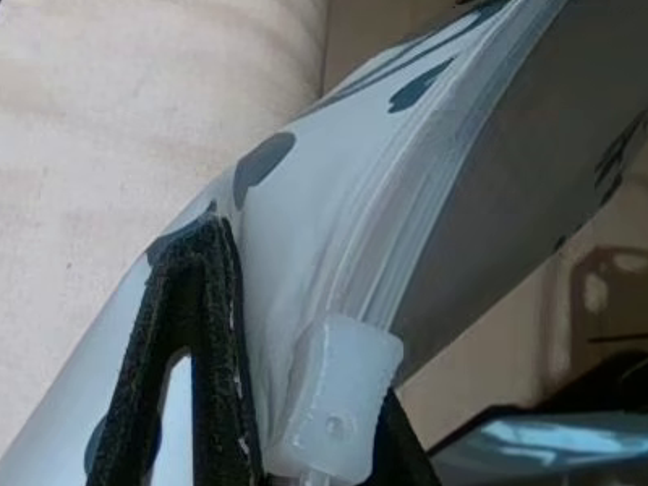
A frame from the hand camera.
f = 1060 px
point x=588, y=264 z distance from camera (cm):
116.8
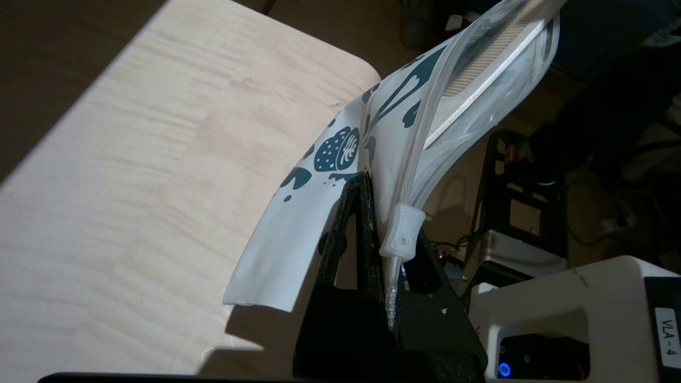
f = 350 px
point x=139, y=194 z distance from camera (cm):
22.5
